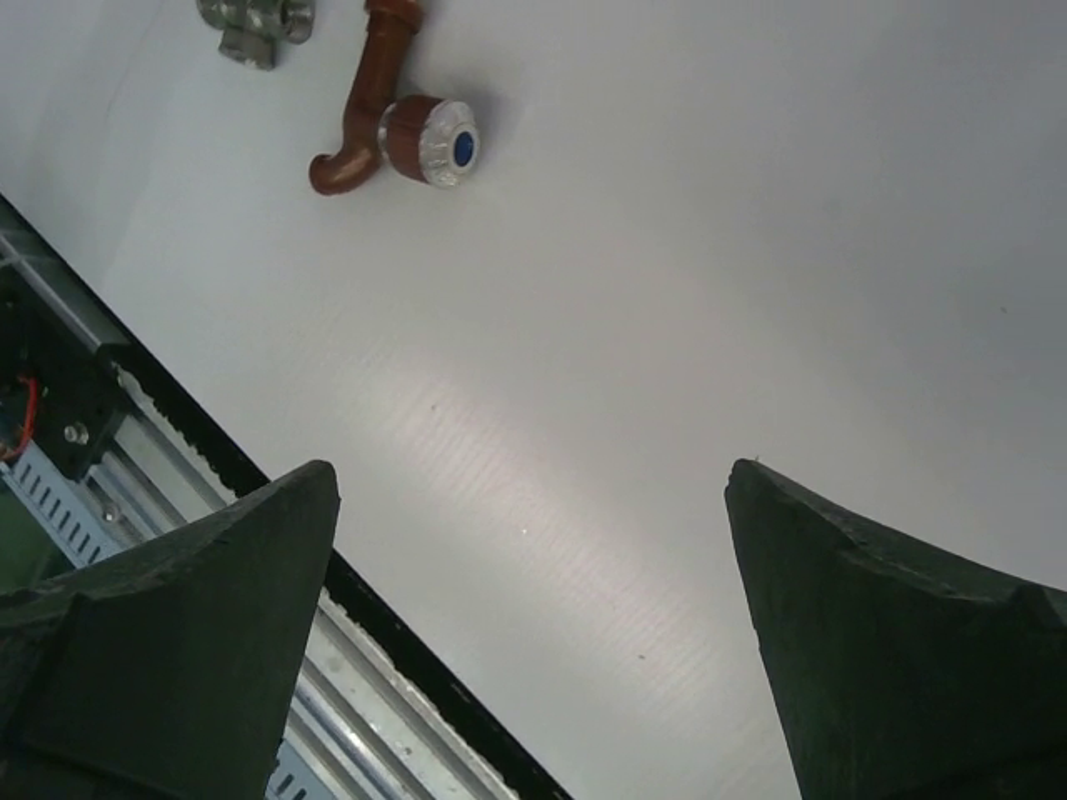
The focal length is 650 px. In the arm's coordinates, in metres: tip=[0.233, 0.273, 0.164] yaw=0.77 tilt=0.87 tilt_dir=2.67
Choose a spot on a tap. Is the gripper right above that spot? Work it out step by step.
Tap: at (370, 92)
Going straight down, the gripper lands at: (653, 409)
Error right in the picture ≈ -0.131 m
Error up in the picture ≈ 0.148 m
Picture right, in the arm's axes = (cos(yaw), sin(yaw)) = (cos(0.77), sin(0.77)) = (0.718, 0.696)
Picture up, in the arm's axes = (-sin(yaw), cos(yaw)) = (-0.696, 0.718)
Move = error right * picture right + error up * picture up = -0.131 * (0.718, 0.696) + 0.148 * (-0.696, 0.718) = (-0.197, 0.015) m
Target = tip + move = (0.233, 0.273) + (-0.197, 0.015) = (0.036, 0.288) m
Length of the move = sqrt((-0.197)^2 + 0.015^2) = 0.198 m
Lined up (within 0.02 m)? 0.198 >= 0.02, so no
